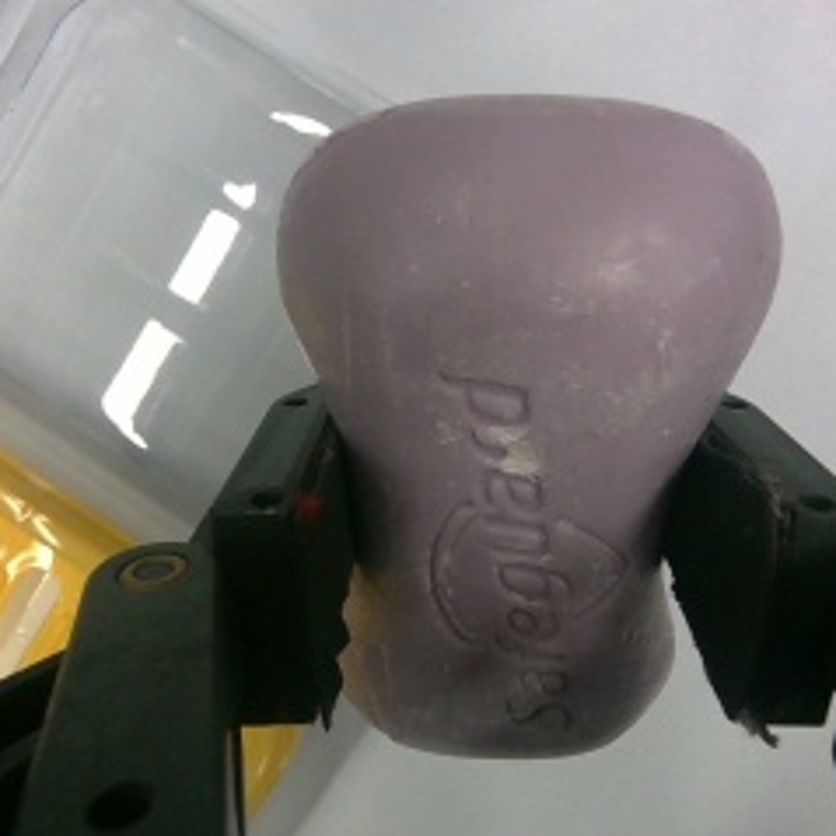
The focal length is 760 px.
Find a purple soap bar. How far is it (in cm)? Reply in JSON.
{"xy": [526, 236], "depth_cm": 6.4}
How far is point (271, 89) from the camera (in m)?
0.167
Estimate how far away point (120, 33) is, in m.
0.168
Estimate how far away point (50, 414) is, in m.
0.175
